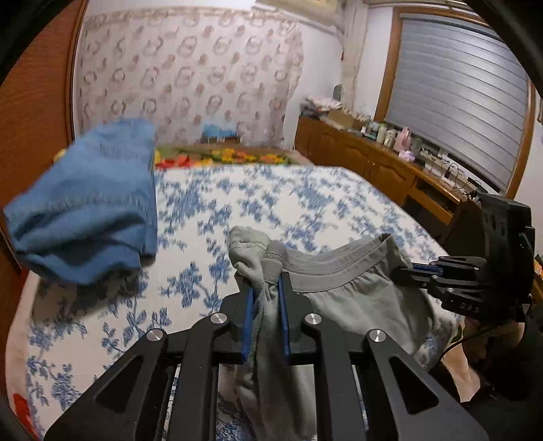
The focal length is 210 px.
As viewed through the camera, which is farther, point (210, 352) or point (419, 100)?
point (419, 100)

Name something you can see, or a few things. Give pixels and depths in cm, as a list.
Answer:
- low wooden cabinet (367,163): 142.3 cm

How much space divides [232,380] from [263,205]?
0.25m

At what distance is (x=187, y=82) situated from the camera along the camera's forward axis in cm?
141.4

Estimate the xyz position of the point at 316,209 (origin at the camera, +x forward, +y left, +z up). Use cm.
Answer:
(34.3, -8.3, 3.3)

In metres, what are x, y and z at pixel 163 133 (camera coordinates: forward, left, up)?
(1.608, 0.928, 0.873)

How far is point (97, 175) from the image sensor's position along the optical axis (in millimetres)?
161

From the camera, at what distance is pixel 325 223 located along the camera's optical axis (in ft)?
1.03

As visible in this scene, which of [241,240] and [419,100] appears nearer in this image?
[241,240]

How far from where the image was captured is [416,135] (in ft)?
4.28

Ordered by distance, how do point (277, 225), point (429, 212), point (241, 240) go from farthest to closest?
point (429, 212), point (277, 225), point (241, 240)

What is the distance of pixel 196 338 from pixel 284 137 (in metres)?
2.30

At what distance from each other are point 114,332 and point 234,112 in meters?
2.02

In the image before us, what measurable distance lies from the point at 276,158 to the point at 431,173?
1.18 metres

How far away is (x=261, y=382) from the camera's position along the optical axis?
9.2 cm

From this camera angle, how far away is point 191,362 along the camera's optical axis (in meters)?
0.05

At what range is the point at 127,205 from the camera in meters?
0.17

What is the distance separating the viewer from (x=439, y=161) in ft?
3.76
